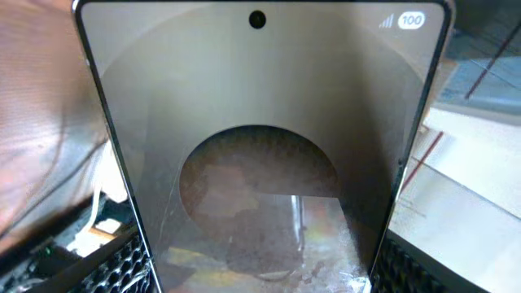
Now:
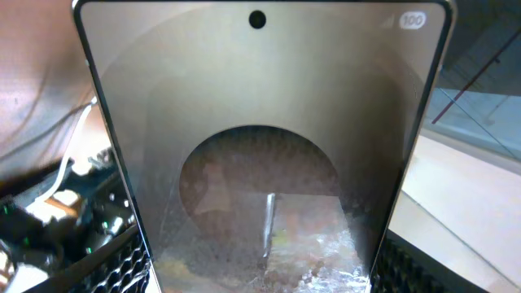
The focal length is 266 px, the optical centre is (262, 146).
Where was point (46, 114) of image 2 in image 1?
[72, 153]
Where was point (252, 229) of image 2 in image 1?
moved
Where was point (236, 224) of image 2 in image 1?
moved
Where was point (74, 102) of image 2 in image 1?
[96, 137]
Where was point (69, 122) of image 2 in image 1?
[95, 157]
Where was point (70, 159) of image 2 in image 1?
[101, 191]
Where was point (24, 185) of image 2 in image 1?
[62, 224]
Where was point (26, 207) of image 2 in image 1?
[66, 246]
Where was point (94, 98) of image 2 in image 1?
hidden
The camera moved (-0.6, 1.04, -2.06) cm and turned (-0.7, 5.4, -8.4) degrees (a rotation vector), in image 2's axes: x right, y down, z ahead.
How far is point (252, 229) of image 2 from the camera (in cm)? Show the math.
Match in image 1: it moved, so can't triangulate
Estimated depth ≈ 7.9 cm
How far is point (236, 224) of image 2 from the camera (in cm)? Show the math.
Match in image 1: it moved, so can't triangulate
Estimated depth ≈ 7.8 cm
